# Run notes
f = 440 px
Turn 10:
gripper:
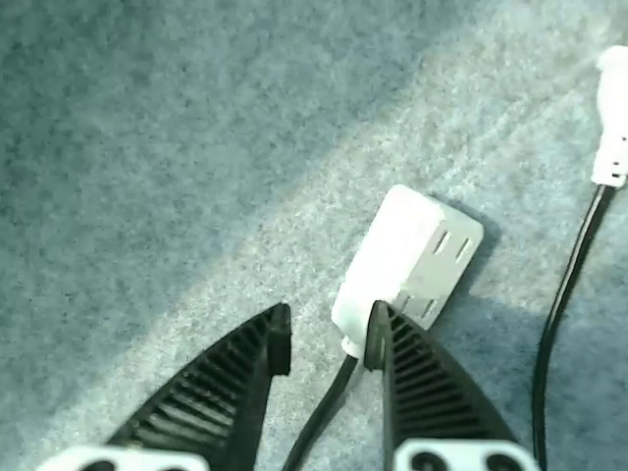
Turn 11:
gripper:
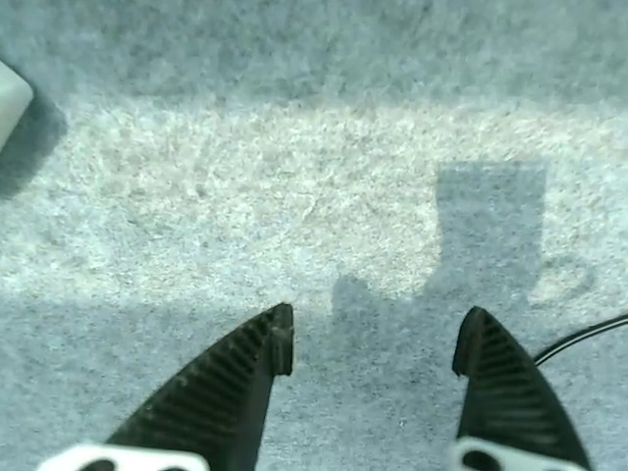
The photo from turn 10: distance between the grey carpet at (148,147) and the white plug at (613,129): 157 mm
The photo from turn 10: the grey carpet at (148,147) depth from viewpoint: 164 mm
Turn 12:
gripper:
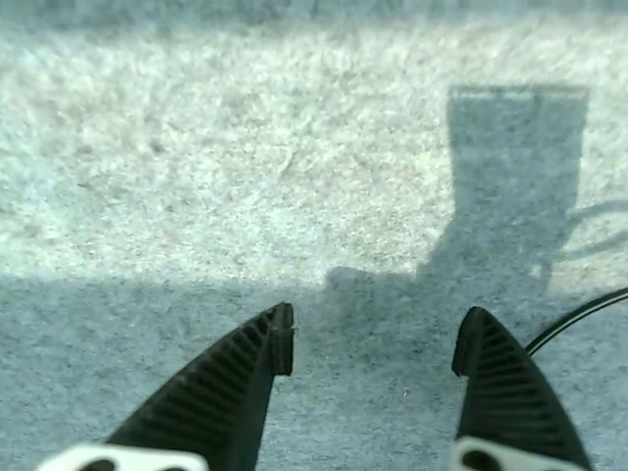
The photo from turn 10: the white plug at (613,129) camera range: 138 mm
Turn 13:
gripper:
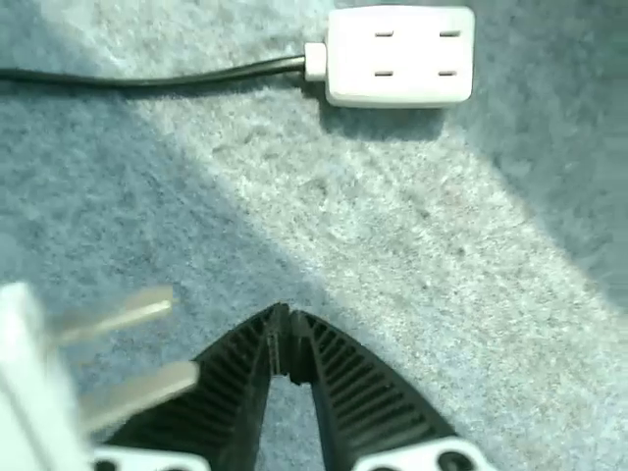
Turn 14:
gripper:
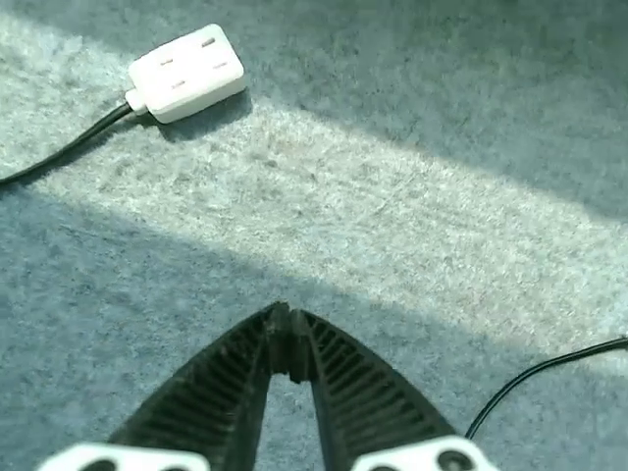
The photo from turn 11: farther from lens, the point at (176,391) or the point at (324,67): The point at (324,67)
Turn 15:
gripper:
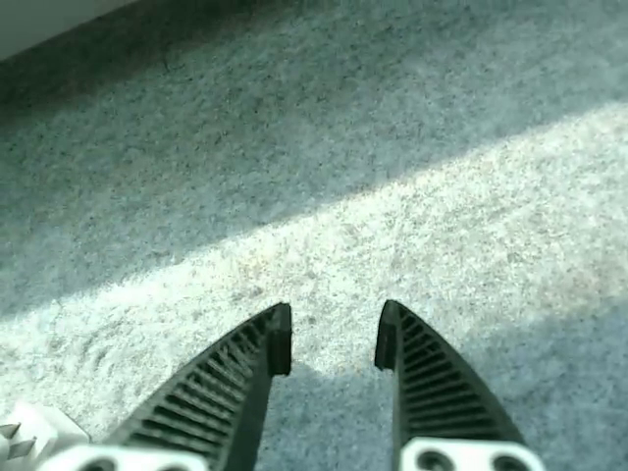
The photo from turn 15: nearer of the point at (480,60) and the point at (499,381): The point at (499,381)
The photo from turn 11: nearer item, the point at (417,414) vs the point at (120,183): The point at (120,183)
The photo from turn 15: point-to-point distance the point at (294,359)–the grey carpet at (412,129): 124 mm
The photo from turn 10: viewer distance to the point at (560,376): 156 mm
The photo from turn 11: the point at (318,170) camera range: 154 mm
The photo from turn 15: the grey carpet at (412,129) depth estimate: 219 mm
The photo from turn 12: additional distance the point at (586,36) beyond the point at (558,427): 32 mm
